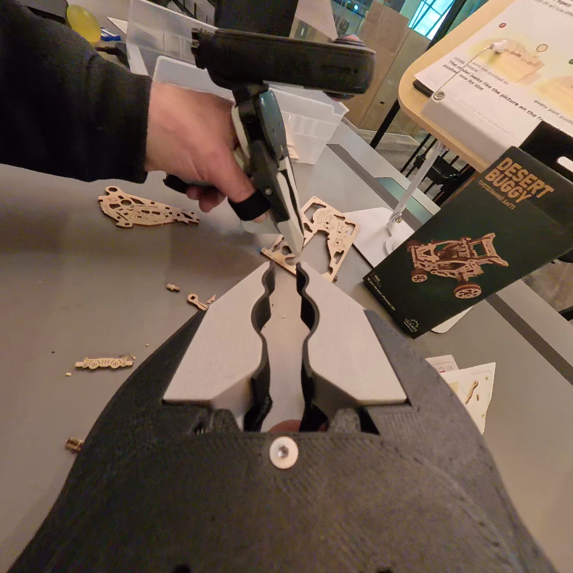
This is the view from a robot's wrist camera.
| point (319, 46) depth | 15.7 centimeters |
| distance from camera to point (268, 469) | 4.7 centimeters |
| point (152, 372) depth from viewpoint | 7.0 centimeters |
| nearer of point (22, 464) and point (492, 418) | Point (22, 464) |
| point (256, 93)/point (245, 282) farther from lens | Point (256, 93) |
